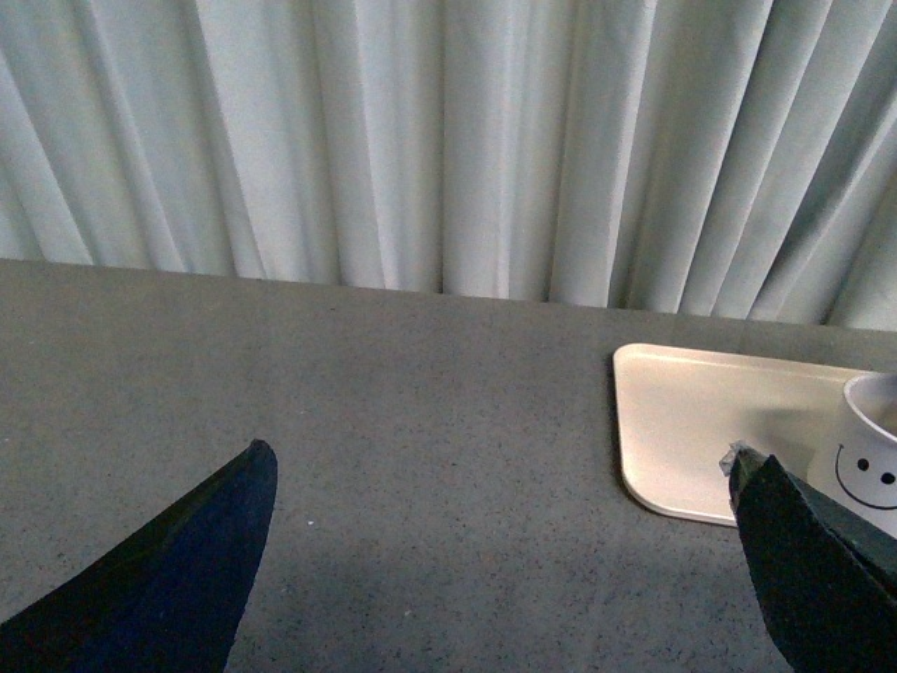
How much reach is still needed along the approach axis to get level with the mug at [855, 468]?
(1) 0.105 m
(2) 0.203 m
2
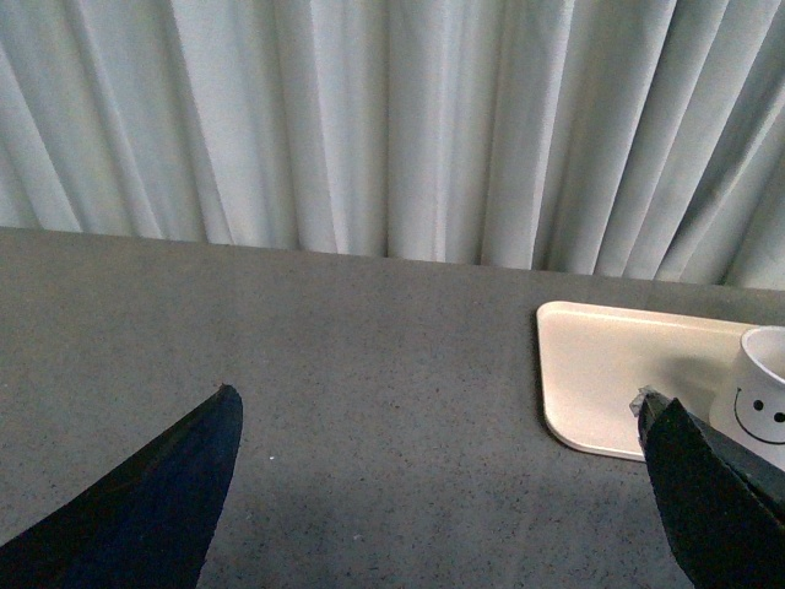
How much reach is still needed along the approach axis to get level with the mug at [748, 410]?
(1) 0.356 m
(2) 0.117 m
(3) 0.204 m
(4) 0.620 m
3
